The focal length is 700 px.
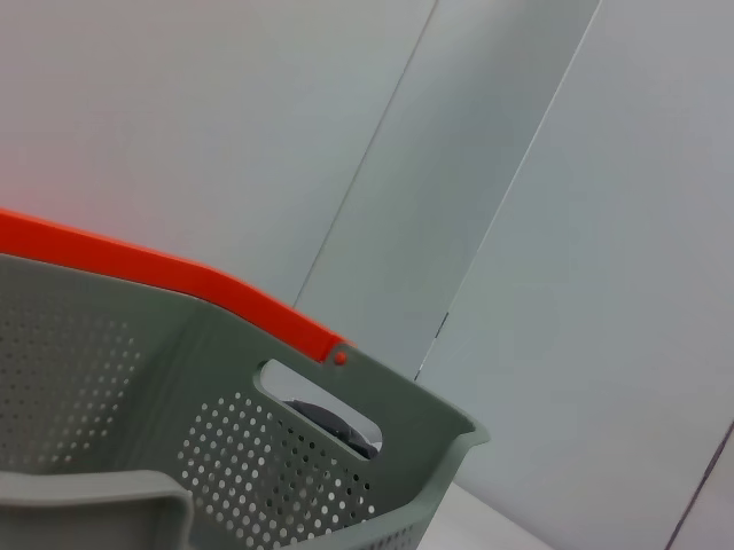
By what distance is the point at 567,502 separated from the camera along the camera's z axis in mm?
911

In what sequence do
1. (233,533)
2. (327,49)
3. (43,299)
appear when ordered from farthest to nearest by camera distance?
1. (327,49)
2. (233,533)
3. (43,299)

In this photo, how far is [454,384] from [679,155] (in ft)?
1.396

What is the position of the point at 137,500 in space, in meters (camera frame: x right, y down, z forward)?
(-0.053, 0.053, 0.168)

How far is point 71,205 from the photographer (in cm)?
45.7

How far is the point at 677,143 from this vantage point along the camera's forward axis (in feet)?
2.923

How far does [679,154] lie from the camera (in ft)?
2.916

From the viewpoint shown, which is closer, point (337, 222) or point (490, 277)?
point (337, 222)

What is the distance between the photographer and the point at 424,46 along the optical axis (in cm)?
69.9

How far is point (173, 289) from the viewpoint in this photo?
50.2 cm

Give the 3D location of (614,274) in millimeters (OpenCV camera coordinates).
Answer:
(331, -7, 915)

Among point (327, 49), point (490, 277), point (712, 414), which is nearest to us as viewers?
point (327, 49)

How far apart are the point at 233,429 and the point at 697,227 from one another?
2.128ft

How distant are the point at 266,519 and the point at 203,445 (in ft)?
0.239

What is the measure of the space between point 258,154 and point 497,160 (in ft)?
1.526

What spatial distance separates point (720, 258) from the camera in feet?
2.810

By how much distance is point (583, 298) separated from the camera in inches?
36.68

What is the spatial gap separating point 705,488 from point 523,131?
51.0cm

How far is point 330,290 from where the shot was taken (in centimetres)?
75.1

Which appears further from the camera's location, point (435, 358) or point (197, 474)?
point (435, 358)

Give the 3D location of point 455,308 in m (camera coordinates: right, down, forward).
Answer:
(0.141, 0.043, 1.024)

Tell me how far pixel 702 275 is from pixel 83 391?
725 millimetres

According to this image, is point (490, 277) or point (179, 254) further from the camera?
point (490, 277)
